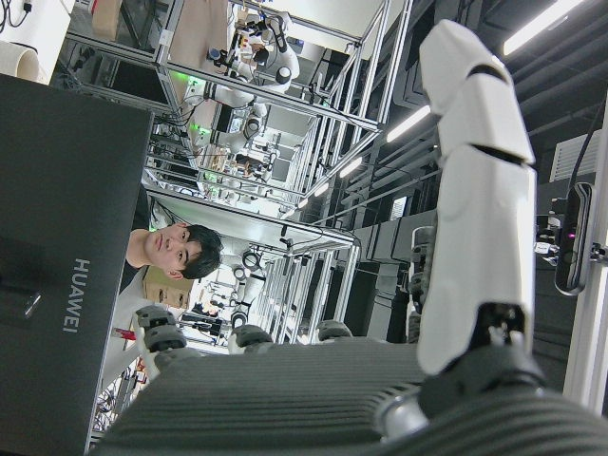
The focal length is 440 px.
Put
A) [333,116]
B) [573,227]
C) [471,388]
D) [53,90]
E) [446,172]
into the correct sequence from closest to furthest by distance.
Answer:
[471,388] < [446,172] < [573,227] < [53,90] < [333,116]

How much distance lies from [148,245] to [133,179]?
3.287 ft

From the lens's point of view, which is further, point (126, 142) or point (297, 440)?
point (126, 142)

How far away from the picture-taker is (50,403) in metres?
0.627

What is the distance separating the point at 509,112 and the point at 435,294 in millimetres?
45

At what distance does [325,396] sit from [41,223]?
616mm

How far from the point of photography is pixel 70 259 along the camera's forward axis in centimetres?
59.7

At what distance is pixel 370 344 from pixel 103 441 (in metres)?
0.061

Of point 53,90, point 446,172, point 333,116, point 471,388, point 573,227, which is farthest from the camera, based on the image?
point 333,116

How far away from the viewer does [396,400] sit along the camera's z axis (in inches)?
3.30

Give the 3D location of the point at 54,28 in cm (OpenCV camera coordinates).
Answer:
(-61.6, -49.6, 107.5)

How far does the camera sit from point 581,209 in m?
0.487

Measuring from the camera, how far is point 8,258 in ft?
1.937

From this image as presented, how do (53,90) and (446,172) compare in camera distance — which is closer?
(446,172)

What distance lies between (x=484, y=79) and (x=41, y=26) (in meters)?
1.199

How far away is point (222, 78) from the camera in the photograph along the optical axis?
2254mm

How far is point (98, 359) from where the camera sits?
0.625 meters

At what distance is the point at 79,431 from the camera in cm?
64.0

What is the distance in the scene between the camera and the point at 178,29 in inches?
88.05

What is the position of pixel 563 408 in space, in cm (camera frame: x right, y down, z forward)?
(3.9, 2.7, 6.6)

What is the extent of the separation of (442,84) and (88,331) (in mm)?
630

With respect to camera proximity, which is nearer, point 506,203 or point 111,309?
point 506,203

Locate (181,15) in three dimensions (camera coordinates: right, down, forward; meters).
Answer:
(-0.629, -1.094, 2.235)
